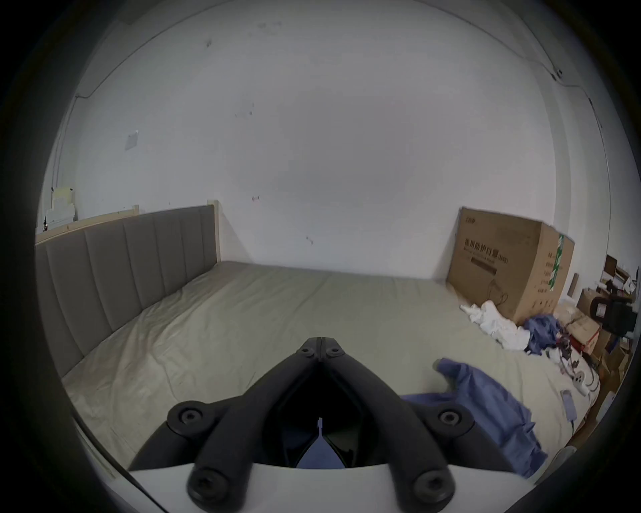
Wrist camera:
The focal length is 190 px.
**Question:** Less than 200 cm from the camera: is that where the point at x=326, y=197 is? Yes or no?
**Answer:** Yes.

